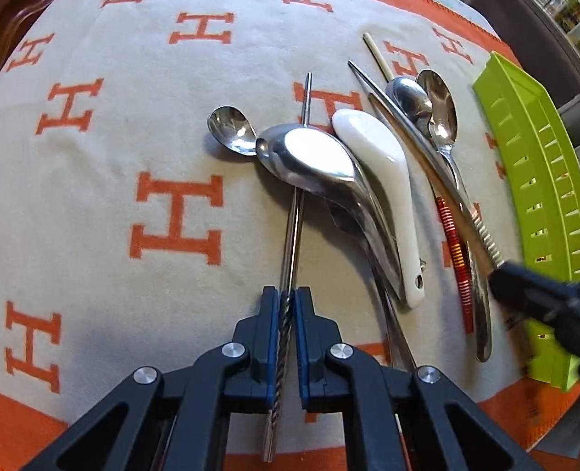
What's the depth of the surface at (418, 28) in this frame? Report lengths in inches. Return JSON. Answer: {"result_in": 8.6}
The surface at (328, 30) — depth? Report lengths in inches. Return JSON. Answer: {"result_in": 7.2}
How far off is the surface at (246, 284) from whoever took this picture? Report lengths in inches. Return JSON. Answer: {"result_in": 5.1}
